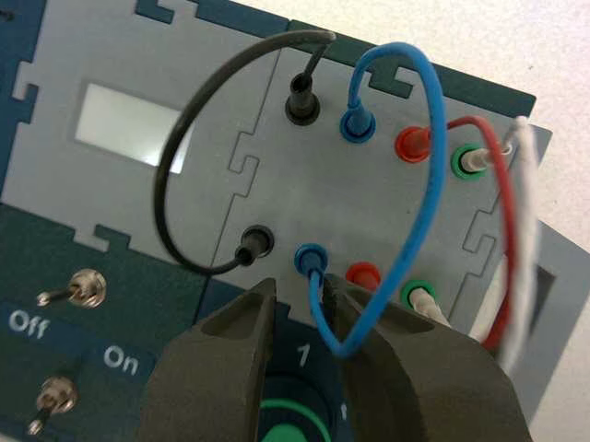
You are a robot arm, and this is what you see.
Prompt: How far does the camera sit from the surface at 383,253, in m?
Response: 0.160

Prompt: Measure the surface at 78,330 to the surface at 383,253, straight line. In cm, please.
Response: 13.8

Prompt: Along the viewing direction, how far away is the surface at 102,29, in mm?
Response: 156

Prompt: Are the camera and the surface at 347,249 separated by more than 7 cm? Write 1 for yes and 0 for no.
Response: 1

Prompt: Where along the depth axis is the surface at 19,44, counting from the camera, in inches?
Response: 6.2

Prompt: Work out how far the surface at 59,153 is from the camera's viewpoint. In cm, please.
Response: 16.2

